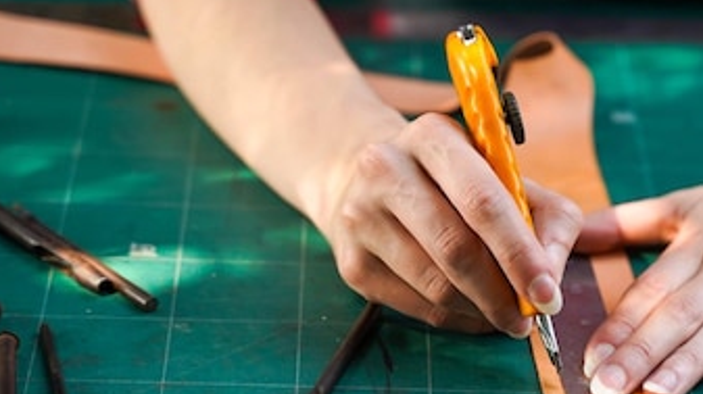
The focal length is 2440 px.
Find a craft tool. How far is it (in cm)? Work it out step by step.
Position in the image: (495, 134)
Endpoints: (462, 26), (558, 367)
Size in the image = sqrt((558 - 462)^2 + (367 - 26)^2) = 354 px
Physical size ≈ 14.0 cm
Depth = focal length * physical size / size in the image = 2440 * 14.0 / 354 = 96.5 cm
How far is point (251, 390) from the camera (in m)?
1.005
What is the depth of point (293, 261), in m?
1.087
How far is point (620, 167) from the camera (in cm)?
117.6
